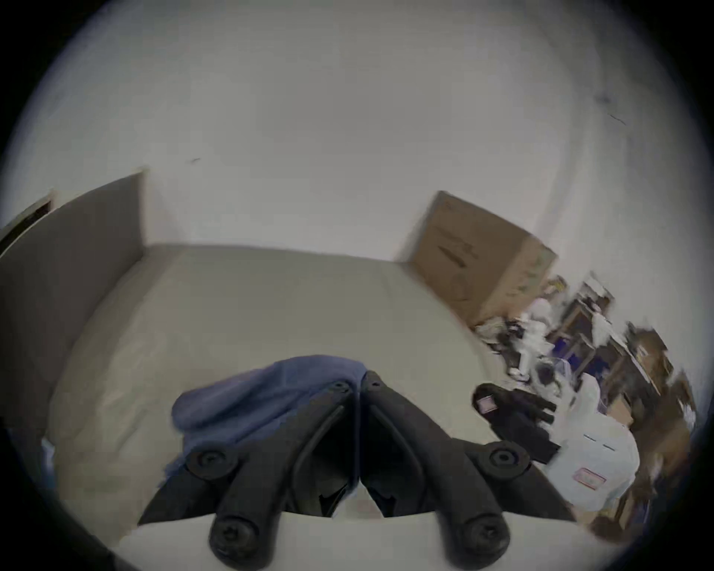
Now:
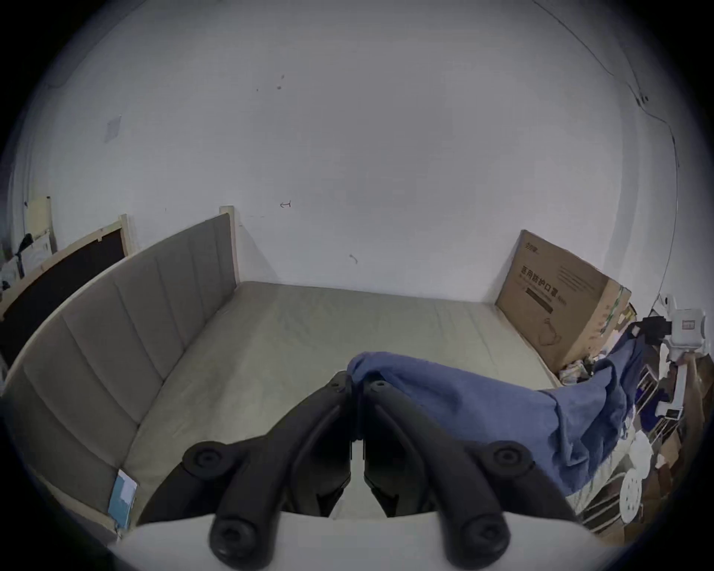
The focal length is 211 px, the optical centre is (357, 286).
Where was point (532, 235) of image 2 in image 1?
[449, 196]
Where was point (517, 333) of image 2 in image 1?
[430, 290]
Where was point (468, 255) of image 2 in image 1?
[377, 212]
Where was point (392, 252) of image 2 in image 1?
[295, 207]
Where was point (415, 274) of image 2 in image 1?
[320, 230]
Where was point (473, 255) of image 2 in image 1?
[382, 212]
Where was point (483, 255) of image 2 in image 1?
[393, 212]
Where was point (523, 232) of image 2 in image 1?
[440, 193]
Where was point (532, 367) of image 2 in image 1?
[445, 321]
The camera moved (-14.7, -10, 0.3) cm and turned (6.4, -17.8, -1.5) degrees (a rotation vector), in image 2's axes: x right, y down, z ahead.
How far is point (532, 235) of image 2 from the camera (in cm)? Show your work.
Same point in image 1: (449, 196)
Lens distortion: too large to triangulate
Estimated depth ≈ 87.1 cm
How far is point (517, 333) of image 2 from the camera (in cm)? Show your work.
Same point in image 1: (430, 290)
Lens distortion: too large to triangulate
Estimated depth ≈ 87.5 cm
